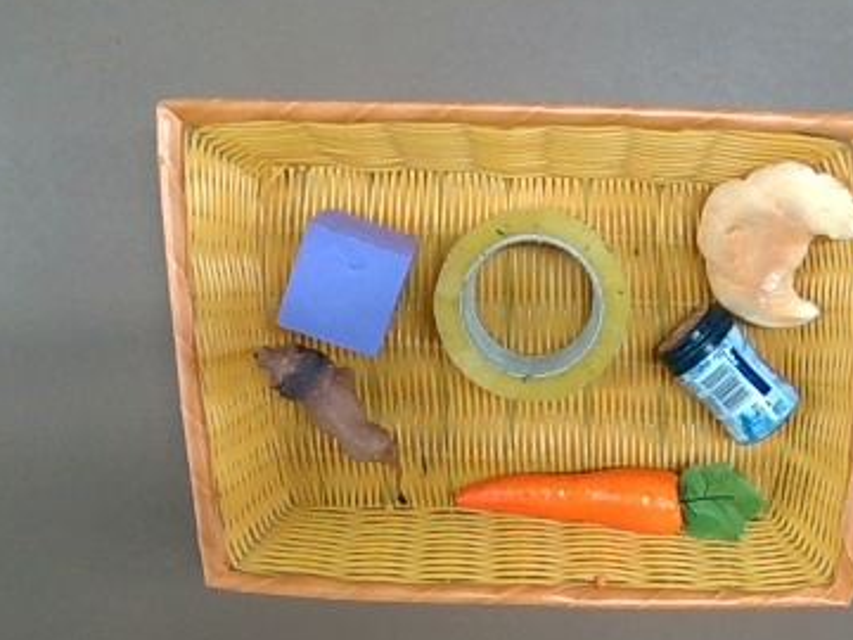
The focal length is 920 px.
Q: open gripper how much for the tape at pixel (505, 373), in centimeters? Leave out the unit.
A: 11
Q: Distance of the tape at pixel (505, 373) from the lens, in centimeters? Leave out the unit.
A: 53
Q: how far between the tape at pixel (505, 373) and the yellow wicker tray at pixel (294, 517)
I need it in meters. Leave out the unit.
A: 0.17
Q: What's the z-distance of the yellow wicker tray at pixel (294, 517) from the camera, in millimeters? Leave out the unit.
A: 588
